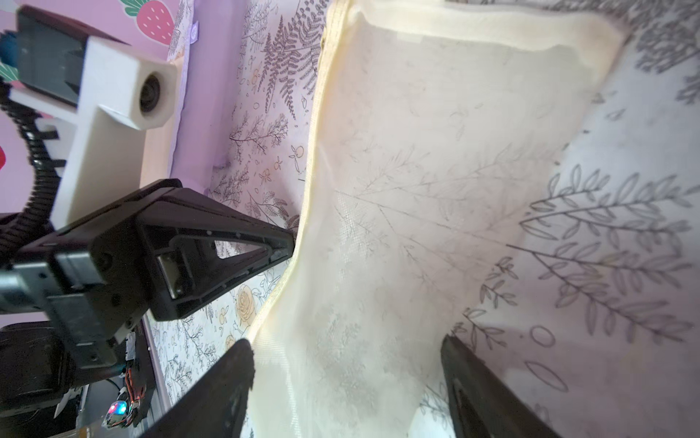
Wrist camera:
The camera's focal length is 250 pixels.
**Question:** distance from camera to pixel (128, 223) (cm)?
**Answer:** 12 centimetres

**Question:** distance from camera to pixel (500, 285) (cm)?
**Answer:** 9 centimetres

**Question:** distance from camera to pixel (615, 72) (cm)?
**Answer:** 8 centimetres

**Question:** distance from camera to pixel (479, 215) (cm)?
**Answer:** 10 centimetres

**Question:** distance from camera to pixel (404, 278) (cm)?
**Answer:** 12 centimetres

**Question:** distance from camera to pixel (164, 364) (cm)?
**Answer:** 30 centimetres

